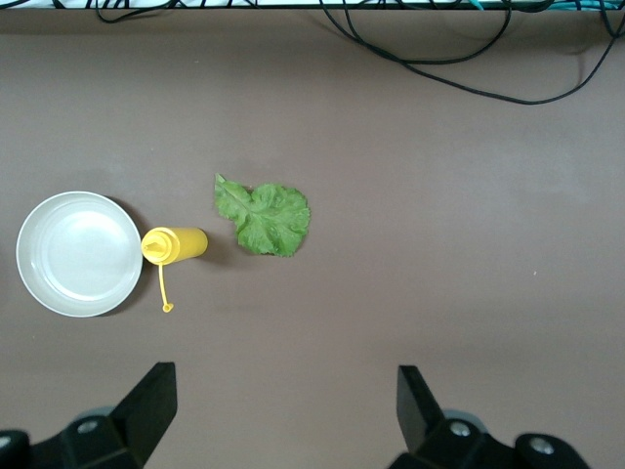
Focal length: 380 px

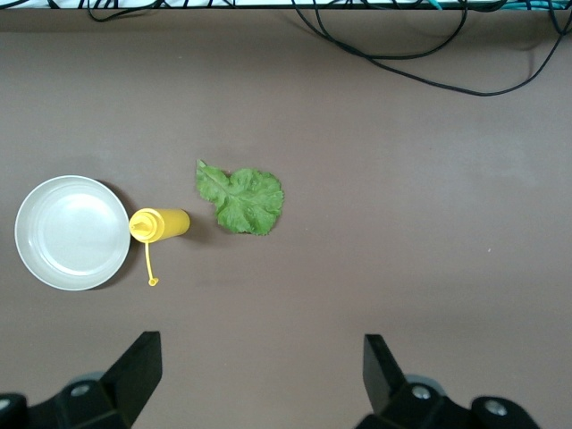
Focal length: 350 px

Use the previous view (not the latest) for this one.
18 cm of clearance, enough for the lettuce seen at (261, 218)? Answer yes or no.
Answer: yes
